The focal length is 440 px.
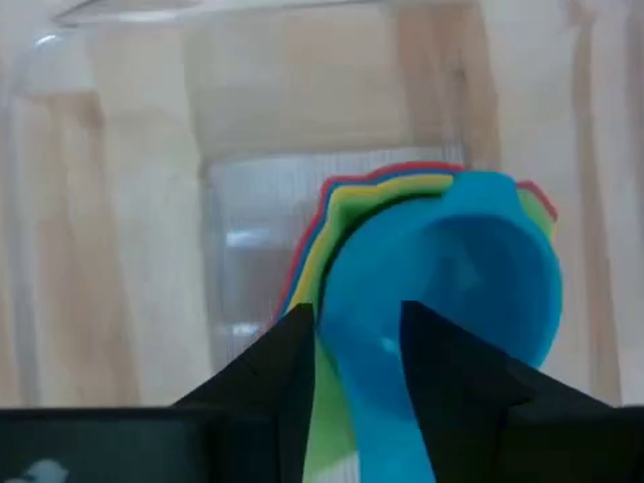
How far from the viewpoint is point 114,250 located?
19.0 centimetres

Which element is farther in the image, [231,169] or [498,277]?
[231,169]

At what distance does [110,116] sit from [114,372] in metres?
0.113

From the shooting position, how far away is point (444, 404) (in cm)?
7.8

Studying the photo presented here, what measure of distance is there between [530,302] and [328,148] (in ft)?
0.355

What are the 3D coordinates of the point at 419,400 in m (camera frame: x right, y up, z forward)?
(0.020, -0.033, 0.090)

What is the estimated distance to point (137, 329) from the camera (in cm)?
19.1

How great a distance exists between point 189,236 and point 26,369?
9.5 cm

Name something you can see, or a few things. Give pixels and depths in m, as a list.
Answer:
- light blue cup [472, 281]: 0.118 m

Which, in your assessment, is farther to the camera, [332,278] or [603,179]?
[603,179]

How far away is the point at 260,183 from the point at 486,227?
107mm

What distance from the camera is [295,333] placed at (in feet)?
0.279

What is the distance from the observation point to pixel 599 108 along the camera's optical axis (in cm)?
19.0

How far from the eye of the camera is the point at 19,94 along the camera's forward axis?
0.616 feet

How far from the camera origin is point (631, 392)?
0.193 meters

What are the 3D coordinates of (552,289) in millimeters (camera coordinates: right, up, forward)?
(58, -12, 110)

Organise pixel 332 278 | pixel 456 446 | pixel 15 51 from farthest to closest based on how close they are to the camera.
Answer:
1. pixel 15 51
2. pixel 332 278
3. pixel 456 446

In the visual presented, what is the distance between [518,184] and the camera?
0.625 ft
